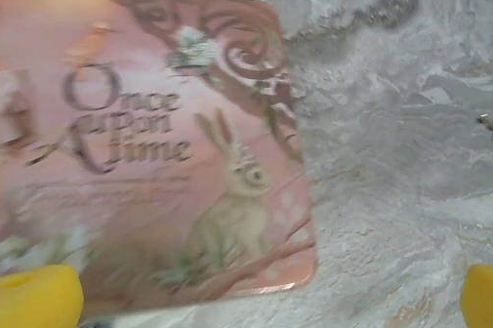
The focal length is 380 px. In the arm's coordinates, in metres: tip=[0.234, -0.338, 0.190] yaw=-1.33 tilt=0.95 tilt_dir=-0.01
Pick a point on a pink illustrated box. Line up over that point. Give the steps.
Pink illustrated box: at (133, 152)
Spot straight below the gripper: (199, 303)
Error right in the picture ≈ -0.038 m
Error up in the picture ≈ 0.067 m
Picture right, in the arm's axes = (cos(yaw), sin(yaw)) = (cos(-1.33), sin(-1.33)) = (0.238, -0.971)
Picture up, in the arm's axes = (-sin(yaw), cos(yaw)) = (0.971, 0.238)
Move = error right × picture right + error up × picture up = -0.038 × (0.238, -0.971) + 0.067 × (0.971, 0.238) = (0.056, 0.053) m
New position = tip + move = (0.234, -0.338) + (0.056, 0.053) = (0.290, -0.285) m
Length of the move = √(0.056² + 0.053²) = 0.077 m
Lined up before the move (within 0.02 m)? 0.077 ≥ 0.02, so no
